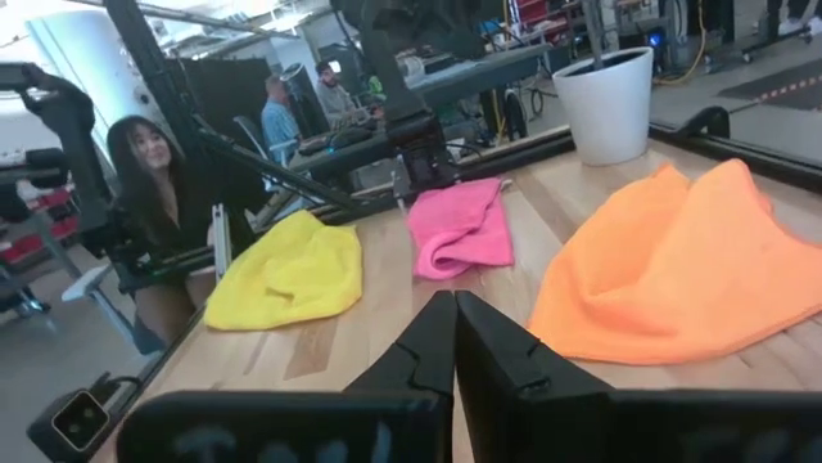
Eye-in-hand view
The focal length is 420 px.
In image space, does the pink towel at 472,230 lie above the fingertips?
Yes.
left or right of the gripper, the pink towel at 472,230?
Looks like right.
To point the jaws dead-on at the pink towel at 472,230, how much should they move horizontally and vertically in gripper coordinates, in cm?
The gripper should go 6.5 cm right and 13.0 cm down.
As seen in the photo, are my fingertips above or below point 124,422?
In the photo, the fingertips are above point 124,422.
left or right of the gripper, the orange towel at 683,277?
Looks like right.
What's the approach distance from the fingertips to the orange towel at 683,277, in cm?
17.2 cm in the pointing direction.
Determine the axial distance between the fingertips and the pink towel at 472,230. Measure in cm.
41.3 cm ahead.
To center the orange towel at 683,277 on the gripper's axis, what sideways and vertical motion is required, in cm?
Move 18.3 cm right and 7.7 cm down.
